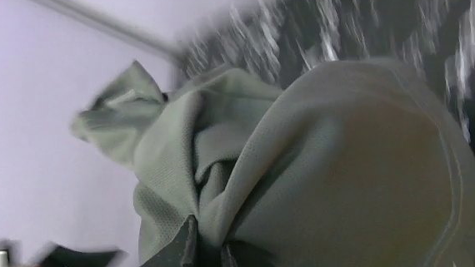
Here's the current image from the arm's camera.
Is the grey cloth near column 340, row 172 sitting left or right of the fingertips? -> right
